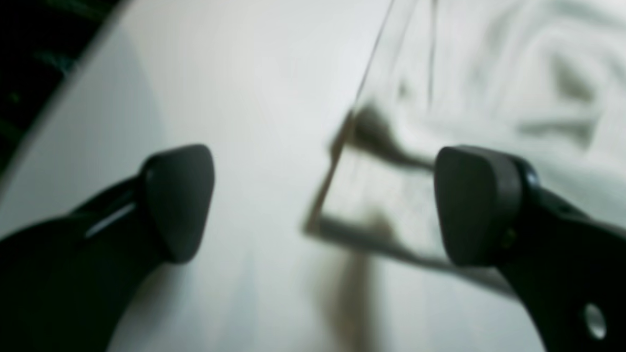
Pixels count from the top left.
(1) Give the depth of the surface at (338,235) relative to the camera.
Solution: roughly 6.5 inches
(2) Work out how far the surface at (195,86) is from the camera's viewpoint.
Solution: roughly 7.5 inches
(3) Tell me the distance from the viewpoint to the surface at (473,209).
Solution: roughly 2.8 inches
(4) Is the surface at (374,315) nearer the camera than the surface at (177,79) is? Return a boolean.
Solution: true
(5) Checking: how far is the surface at (312,206) from my camera right now?
Solution: roughly 6.7 inches
(6) depth of the surface at (95,142)
Solution: roughly 7.1 inches
